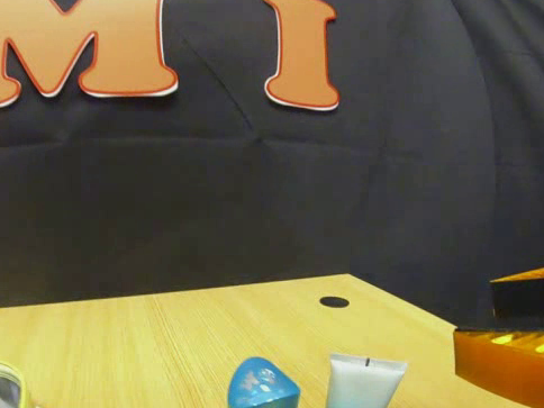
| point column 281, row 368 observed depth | 42.1 centimeters |
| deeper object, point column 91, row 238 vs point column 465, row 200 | Point column 465, row 200 |
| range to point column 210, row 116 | 63.6 centimeters |
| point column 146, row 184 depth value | 60.4 centimeters |
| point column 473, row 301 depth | 111.4 centimeters |
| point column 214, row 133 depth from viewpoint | 64.4 centimeters |
